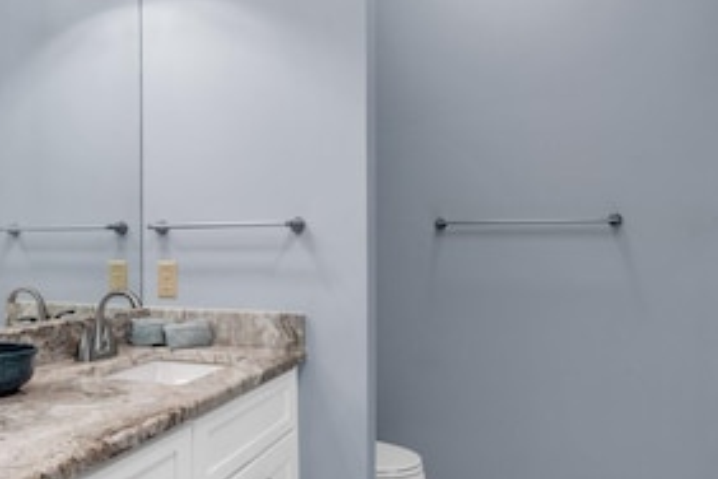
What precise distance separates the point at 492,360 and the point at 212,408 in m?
1.64

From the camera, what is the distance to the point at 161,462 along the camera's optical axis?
1203 millimetres

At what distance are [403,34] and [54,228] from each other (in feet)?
5.53

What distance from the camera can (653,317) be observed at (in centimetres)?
272

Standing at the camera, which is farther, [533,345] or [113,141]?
[533,345]

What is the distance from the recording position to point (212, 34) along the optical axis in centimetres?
207

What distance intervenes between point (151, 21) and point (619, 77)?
1669mm

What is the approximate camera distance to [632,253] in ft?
8.96

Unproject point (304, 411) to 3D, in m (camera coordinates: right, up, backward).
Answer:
(-0.17, -0.49, -1.97)

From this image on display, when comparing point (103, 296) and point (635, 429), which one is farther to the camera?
point (635, 429)

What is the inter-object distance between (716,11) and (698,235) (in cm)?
76

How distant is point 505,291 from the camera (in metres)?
2.82

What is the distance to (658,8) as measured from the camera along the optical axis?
2729 millimetres

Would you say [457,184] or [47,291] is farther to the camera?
[457,184]

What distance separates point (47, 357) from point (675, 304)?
2125 mm

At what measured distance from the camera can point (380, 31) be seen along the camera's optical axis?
2957mm

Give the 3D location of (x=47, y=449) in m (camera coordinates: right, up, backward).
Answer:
(-0.46, -0.31, -0.94)

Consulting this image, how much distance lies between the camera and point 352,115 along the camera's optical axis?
6.43 feet

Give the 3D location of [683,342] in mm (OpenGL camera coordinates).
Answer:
(1058, -358, -2705)

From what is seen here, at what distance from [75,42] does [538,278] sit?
1.86 meters

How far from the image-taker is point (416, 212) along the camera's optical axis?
2.89 metres
